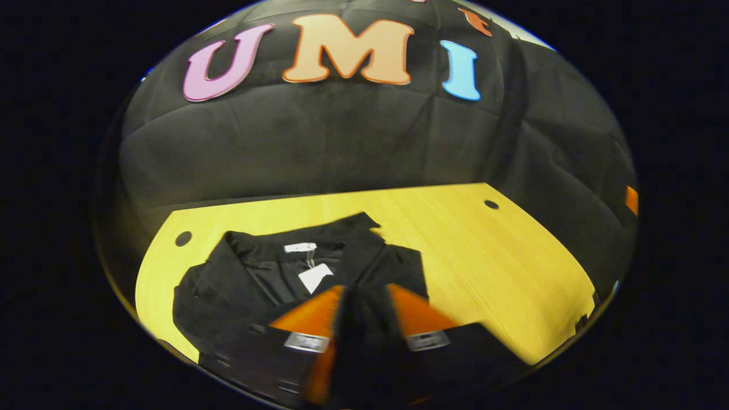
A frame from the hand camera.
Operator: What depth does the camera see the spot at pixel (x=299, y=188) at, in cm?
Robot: 49.9cm
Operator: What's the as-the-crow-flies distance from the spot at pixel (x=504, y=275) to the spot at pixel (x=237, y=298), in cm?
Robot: 43.5cm
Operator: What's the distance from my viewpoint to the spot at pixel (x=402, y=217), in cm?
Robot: 39.7cm
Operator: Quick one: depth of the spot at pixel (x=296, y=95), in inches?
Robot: 13.2in
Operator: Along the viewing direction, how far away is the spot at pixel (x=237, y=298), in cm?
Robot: 17.5cm
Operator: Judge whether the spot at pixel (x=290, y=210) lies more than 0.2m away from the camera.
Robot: yes
